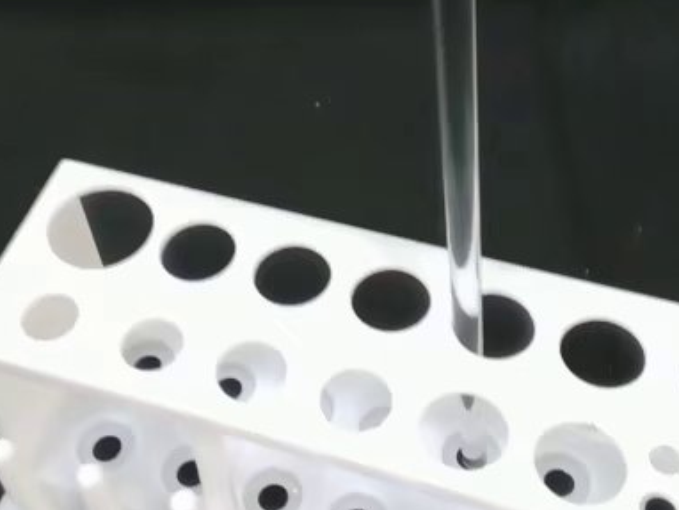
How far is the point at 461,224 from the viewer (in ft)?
0.829

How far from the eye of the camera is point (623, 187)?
42.6cm

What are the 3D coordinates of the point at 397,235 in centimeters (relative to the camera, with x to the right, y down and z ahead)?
(2.2, -0.8, 41.5)

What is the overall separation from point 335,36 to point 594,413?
25.4cm

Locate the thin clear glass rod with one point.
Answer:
(452, 103)

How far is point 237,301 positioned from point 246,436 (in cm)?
3.9

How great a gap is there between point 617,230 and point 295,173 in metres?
0.126

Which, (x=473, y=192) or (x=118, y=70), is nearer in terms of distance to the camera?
(x=473, y=192)

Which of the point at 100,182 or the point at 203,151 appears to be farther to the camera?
the point at 203,151

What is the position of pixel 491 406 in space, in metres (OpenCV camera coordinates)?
(0.039, 0.038, 0.280)

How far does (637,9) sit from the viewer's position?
0.484 m

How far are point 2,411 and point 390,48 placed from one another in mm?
240

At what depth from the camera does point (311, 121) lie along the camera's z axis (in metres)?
0.450

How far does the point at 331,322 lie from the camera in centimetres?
29.2

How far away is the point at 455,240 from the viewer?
259mm

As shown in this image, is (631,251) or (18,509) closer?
(18,509)

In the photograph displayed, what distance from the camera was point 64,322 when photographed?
11.98 inches

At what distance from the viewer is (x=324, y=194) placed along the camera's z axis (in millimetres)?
427
